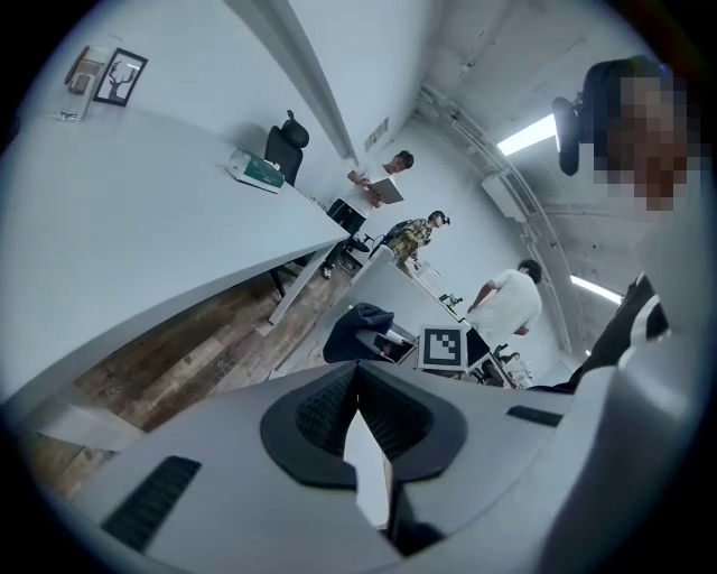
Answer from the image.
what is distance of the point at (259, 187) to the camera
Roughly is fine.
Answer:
Somewhere near 16 in.
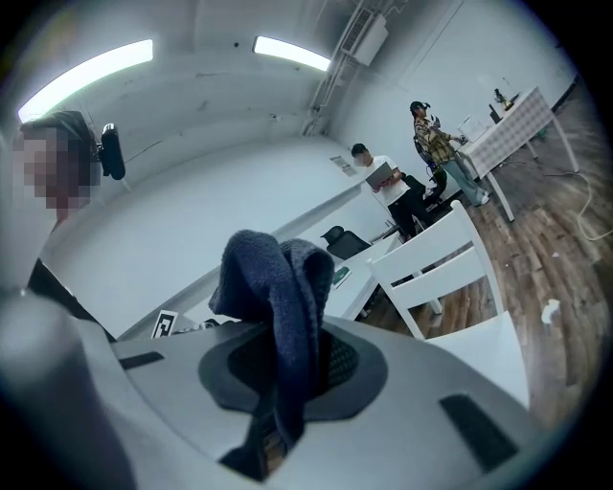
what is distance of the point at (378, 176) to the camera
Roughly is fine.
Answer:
Somewhere near 53 in.
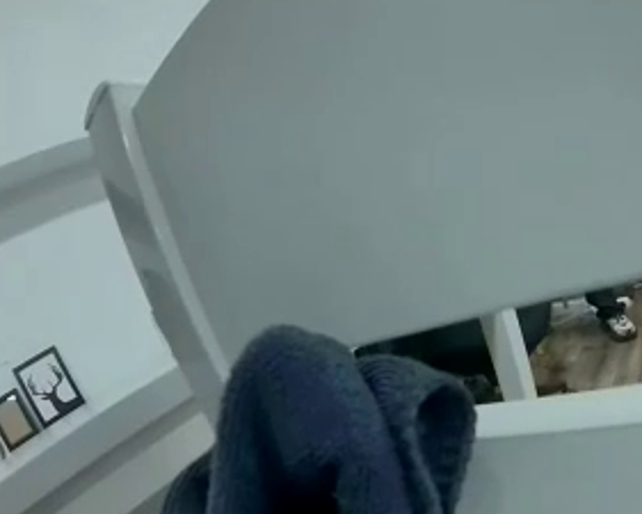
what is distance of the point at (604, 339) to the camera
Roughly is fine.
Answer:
Somewhere near 46 in.
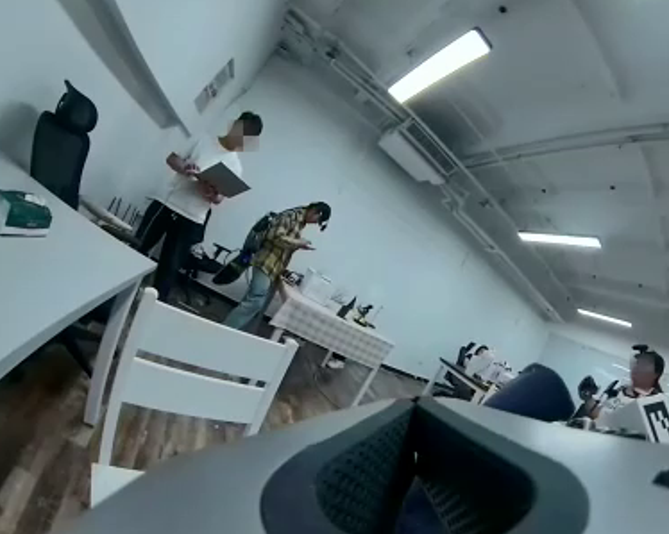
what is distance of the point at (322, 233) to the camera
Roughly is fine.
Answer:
Somewhere near 138 in.
